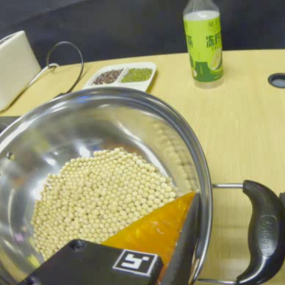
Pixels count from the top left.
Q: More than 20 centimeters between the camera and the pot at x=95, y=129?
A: Yes
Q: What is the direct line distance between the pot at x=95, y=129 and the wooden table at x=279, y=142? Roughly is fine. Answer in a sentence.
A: The wooden table at x=279, y=142 lies at a distance from the pot at x=95, y=129 of about 24 centimeters.
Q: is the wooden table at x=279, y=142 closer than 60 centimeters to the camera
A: Yes
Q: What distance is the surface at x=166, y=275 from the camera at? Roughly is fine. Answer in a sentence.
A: In this image, the depth of the surface at x=166, y=275 is roughly 8 centimeters.
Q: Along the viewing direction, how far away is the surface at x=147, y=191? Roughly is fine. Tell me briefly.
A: The depth of the surface at x=147, y=191 is 23 centimeters.
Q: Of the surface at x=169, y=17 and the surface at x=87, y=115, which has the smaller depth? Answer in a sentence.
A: Of the surface at x=169, y=17 and the surface at x=87, y=115, nearest the camera position is the surface at x=87, y=115.
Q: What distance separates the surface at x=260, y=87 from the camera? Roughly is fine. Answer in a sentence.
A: In camera coordinates, the surface at x=260, y=87 has a depth of 37 centimeters.
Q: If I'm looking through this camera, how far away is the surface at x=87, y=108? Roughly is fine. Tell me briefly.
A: The depth of the surface at x=87, y=108 is 28 centimeters.
